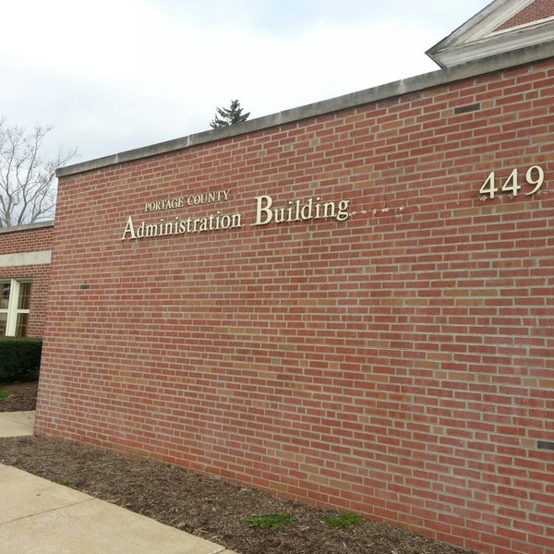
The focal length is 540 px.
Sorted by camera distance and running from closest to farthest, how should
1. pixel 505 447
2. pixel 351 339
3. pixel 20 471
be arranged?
pixel 505 447 → pixel 351 339 → pixel 20 471

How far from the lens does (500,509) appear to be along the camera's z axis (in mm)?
3756

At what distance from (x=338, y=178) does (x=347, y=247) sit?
2.18 ft

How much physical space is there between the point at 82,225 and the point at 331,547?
5227 millimetres

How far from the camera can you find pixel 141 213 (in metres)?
6.54

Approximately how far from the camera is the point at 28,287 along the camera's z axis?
13750 mm

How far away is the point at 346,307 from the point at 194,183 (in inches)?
96.7

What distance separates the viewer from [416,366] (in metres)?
4.25

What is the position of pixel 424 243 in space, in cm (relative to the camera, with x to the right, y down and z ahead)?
(120, -27, 436)

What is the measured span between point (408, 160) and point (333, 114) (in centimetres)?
94

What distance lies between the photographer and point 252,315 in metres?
5.32

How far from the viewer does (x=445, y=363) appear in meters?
4.13

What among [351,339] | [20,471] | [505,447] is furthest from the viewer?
[20,471]

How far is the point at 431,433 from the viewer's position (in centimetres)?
412

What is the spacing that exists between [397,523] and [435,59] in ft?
47.6

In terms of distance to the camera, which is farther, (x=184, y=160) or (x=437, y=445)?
(x=184, y=160)

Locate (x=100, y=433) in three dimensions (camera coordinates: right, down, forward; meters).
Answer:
(-2.15, 1.90, 6.50)

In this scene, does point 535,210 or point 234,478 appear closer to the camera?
point 535,210

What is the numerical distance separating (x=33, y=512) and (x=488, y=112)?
4.93 metres

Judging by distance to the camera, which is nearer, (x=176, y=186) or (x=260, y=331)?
(x=260, y=331)

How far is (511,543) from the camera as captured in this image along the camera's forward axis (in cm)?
368

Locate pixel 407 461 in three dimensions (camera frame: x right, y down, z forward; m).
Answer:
(1.02, 1.44, 4.20)

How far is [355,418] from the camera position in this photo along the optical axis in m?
4.50
